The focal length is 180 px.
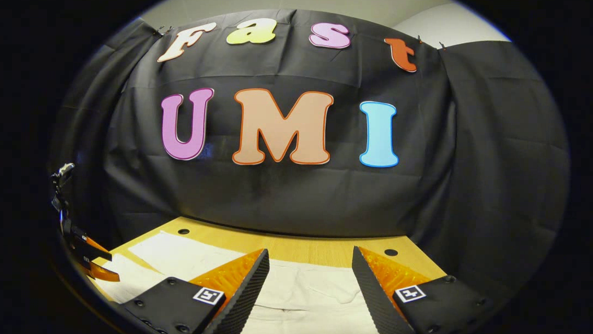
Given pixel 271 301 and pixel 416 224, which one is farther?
pixel 416 224

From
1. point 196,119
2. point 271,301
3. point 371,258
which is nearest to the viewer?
point 371,258

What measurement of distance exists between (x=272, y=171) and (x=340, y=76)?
519mm

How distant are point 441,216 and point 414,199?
22.5 cm

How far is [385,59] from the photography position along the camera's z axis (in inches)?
25.42

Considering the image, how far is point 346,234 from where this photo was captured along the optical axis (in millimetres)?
651

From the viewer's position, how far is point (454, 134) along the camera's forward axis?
23.77 inches

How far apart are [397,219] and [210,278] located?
2.480 ft

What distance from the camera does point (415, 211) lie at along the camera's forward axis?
638 millimetres

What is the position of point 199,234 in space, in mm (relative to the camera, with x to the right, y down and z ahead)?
(-396, 297, 576)

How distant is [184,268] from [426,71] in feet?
4.81

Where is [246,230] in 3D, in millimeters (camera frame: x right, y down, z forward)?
(-218, 303, 688)

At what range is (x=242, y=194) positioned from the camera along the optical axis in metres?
0.64

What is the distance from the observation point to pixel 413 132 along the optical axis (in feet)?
2.07

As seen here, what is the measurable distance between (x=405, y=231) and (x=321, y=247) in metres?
0.42

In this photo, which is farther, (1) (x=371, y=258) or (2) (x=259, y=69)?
(2) (x=259, y=69)

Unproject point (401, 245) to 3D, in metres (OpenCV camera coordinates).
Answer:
(0.417, 0.357, 0.547)

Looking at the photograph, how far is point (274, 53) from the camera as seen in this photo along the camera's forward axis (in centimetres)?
60.5

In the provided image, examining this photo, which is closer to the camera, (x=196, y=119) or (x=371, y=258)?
(x=371, y=258)

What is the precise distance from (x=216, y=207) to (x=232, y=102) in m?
0.47

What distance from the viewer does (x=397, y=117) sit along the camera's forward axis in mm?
637

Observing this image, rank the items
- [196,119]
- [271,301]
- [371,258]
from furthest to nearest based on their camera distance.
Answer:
[196,119] → [271,301] → [371,258]

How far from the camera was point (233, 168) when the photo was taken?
0.62m
